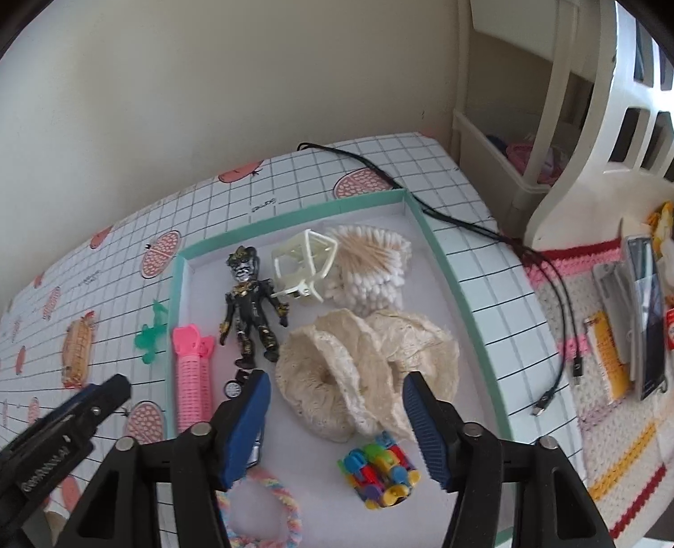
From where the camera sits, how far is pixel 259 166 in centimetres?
34.7

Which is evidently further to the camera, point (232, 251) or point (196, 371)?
point (232, 251)

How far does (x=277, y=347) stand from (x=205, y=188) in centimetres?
27.2

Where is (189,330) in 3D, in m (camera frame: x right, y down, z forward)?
(-0.115, 0.041, 0.190)

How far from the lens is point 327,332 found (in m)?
0.161

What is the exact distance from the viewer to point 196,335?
18.8 cm

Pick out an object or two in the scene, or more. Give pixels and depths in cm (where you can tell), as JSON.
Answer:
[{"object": "pastel braided band", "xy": [262, 516]}, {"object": "black cable", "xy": [465, 223]}, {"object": "colourful block toy", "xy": [380, 471], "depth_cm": 12.1}, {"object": "pink hair roller", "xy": [190, 372], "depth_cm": 17.5}, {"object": "green clip", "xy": [152, 336], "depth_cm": 22.4}, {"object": "knitted mat", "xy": [593, 385]}]

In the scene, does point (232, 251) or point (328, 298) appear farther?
point (232, 251)

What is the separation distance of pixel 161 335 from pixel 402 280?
0.229 metres

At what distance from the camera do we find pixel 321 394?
0.159 metres

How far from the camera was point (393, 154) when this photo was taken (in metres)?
0.323

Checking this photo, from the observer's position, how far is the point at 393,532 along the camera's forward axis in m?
0.118

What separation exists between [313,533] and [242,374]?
0.126 m

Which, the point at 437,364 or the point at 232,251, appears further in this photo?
the point at 232,251

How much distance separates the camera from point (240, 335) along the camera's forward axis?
7.41 inches

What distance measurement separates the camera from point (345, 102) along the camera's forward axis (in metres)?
0.371

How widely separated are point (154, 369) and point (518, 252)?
36.3 centimetres

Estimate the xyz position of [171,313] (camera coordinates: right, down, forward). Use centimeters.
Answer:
(-14.2, 3.0, 20.5)
